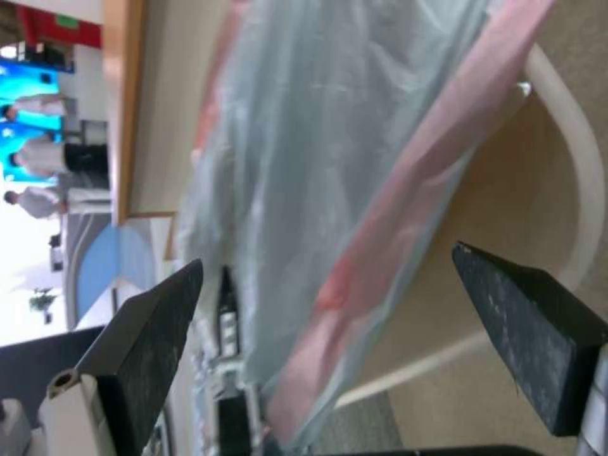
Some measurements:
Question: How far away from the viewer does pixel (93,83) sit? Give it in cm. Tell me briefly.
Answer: Seen from the camera, pixel (93,83) lies at a depth of 91.0 centimeters.

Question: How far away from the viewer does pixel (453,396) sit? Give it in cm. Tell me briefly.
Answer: Seen from the camera, pixel (453,396) lies at a depth of 50.1 centimeters.

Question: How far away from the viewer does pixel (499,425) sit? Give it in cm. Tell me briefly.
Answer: Seen from the camera, pixel (499,425) lies at a depth of 44.4 centimeters.

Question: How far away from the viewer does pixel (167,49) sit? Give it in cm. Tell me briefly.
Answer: Seen from the camera, pixel (167,49) lies at a depth of 30.2 centimeters.

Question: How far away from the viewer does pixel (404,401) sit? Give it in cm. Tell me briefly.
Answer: Seen from the camera, pixel (404,401) lies at a depth of 57.9 centimeters.

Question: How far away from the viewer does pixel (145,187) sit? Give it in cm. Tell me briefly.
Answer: Seen from the camera, pixel (145,187) lies at a depth of 41.9 centimeters.

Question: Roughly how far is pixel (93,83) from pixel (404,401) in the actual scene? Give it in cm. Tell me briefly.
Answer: The distance separating pixel (93,83) and pixel (404,401) is roughly 104.8 centimeters.

